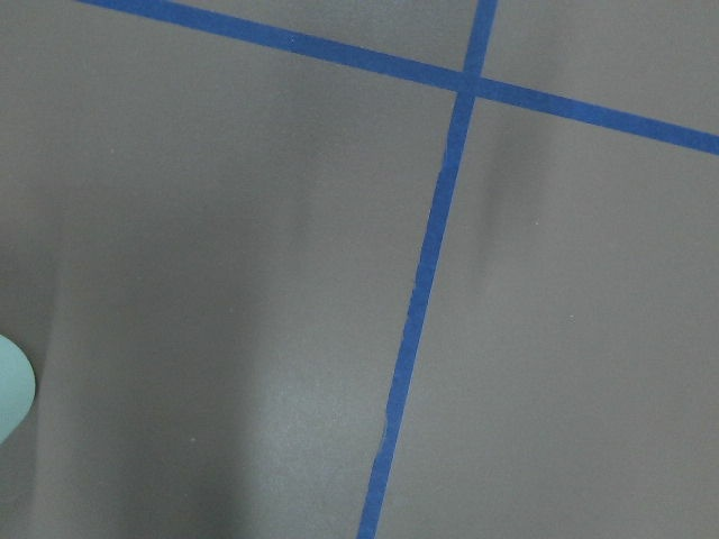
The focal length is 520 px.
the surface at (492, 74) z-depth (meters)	0.27
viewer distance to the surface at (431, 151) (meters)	0.27
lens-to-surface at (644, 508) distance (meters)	0.31
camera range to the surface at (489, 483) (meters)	0.30
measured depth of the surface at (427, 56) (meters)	0.27
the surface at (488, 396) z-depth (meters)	0.29
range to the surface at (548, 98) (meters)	0.27
